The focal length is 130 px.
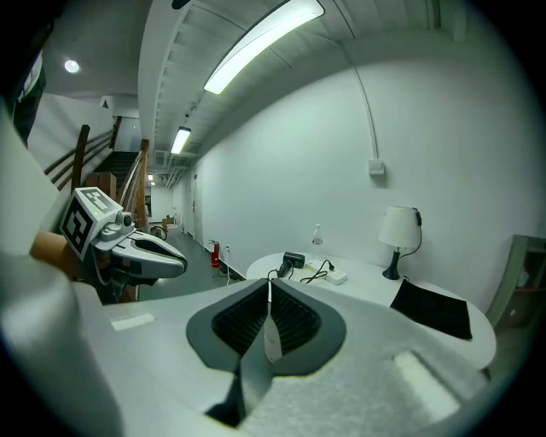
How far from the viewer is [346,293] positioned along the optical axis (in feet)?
1.469

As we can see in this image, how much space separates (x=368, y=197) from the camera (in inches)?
25.93

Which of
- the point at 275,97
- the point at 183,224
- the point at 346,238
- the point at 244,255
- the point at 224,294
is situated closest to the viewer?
the point at 224,294

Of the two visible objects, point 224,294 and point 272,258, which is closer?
point 224,294

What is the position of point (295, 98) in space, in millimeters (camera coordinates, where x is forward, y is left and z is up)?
(921, -215, 1074)

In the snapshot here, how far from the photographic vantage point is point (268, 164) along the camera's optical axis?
120.5 centimetres

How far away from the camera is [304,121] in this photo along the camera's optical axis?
2.928ft

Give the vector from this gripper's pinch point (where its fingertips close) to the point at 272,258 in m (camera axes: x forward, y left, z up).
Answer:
(0.715, -0.011, -0.218)

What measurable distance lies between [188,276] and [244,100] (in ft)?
9.100

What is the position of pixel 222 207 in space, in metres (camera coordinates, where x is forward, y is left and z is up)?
(1.950, 0.780, 0.141)

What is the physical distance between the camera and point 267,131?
3.903ft

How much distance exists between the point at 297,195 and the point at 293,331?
0.987 metres

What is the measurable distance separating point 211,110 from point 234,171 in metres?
1.188

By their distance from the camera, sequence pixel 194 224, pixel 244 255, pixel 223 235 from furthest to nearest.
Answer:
1. pixel 194 224
2. pixel 223 235
3. pixel 244 255

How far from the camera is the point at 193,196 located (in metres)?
3.306

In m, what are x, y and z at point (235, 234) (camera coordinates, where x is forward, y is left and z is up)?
(1.715, 0.503, -0.239)

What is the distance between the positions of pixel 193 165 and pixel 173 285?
3236 millimetres

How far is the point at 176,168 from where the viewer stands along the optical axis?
11.503ft

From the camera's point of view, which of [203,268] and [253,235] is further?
[203,268]

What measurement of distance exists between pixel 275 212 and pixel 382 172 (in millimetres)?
863

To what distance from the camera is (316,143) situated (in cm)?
85.6

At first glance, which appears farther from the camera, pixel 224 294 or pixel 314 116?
pixel 314 116

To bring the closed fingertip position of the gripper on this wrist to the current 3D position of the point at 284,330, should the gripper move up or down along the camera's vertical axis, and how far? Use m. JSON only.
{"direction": "down", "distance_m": 0.031}

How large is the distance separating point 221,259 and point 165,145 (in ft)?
10.165

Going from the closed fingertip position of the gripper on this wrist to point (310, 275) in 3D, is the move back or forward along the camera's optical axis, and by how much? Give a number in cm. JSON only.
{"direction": "forward", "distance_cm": 50.6}

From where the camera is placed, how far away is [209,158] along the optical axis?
232.2 centimetres

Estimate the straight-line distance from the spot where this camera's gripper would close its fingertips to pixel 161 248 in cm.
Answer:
19.2
